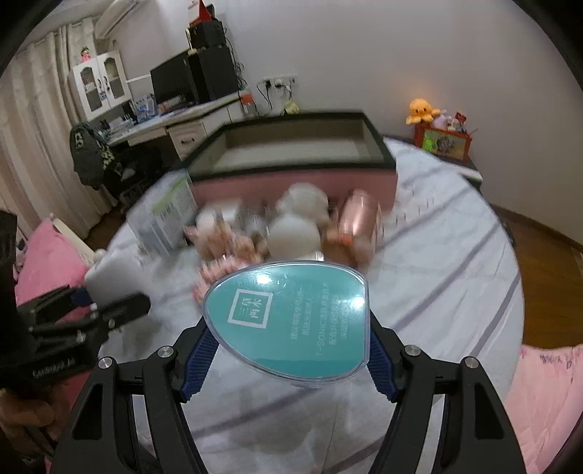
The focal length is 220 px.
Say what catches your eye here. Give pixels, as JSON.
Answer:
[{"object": "clear lid", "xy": [292, 310]}]

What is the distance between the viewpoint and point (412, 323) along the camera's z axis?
0.462ft

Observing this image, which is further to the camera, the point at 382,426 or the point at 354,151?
the point at 354,151

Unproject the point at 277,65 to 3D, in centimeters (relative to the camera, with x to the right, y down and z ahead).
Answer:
(-6.2, -117.6, 107.0)

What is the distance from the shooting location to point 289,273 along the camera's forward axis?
93 mm

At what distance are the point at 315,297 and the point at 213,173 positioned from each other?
0.662ft

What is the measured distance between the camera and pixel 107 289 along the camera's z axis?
12.0 centimetres

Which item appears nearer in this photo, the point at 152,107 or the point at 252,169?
the point at 252,169

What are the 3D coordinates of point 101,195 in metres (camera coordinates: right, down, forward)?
(-2.032, -0.602, 1.780)

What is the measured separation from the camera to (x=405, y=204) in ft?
0.760

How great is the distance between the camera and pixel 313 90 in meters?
1.140

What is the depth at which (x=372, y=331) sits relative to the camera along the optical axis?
88mm

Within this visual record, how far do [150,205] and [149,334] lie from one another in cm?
11.8

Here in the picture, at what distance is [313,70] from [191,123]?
0.791m

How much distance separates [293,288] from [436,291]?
0.453 ft

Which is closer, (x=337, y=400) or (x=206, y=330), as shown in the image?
(x=206, y=330)

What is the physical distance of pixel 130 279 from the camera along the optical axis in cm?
13.4

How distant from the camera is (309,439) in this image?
0.100 metres
